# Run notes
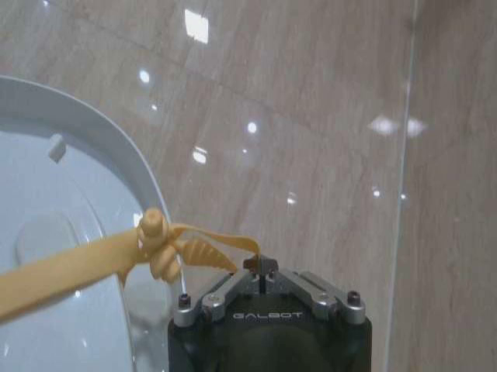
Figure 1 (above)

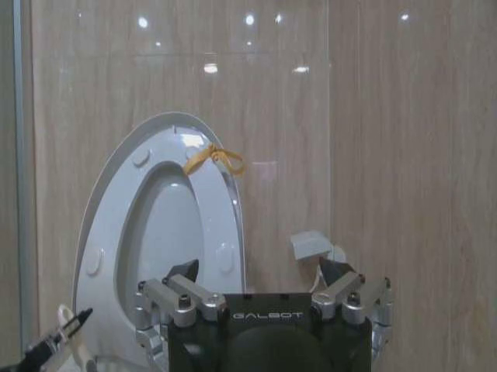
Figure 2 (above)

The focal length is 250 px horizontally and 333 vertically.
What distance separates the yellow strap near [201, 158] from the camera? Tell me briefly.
I'd estimate 61.7 centimeters.

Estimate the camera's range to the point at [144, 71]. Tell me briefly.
Somewhere near 90.6 centimeters.

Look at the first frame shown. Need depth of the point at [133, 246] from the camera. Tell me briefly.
That's 15.3 centimeters.

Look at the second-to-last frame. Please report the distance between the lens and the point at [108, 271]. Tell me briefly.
That's 14.5 centimeters.

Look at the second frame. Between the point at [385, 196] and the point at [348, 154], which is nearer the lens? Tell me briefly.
I'd say the point at [385, 196].

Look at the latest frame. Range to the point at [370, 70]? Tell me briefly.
I'd estimate 58.8 centimeters.

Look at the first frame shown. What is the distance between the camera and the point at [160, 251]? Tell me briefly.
Somewhere near 16.6 centimeters.

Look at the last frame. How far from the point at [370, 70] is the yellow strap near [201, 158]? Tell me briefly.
The distance is about 43.4 centimeters.

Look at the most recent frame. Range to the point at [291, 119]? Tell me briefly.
90.9 centimeters or so.

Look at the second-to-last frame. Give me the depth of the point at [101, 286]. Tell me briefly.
14.4 centimeters, roughly.

